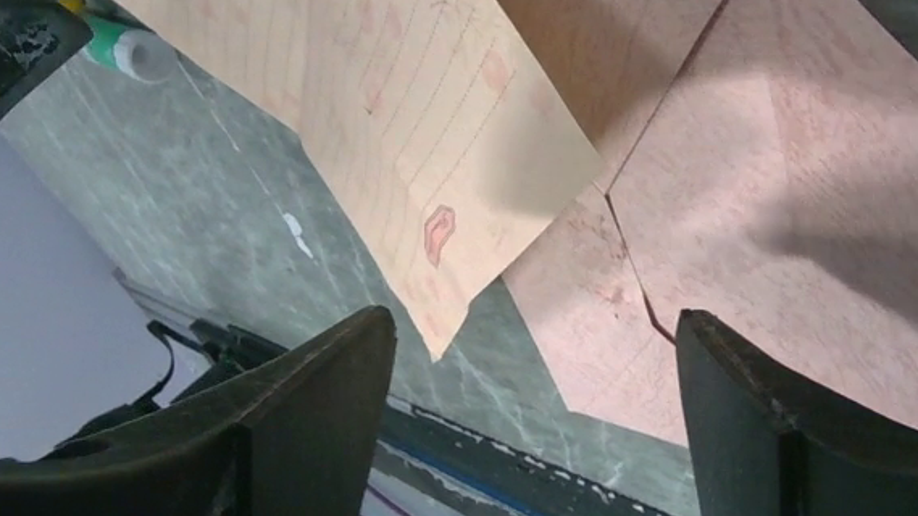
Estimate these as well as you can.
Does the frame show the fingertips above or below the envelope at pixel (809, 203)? In the frame, the fingertips are below the envelope at pixel (809, 203).
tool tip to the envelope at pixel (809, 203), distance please I'd put it at 2.4 inches.
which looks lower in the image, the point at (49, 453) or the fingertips In the image, the point at (49, 453) appears lower than the fingertips.
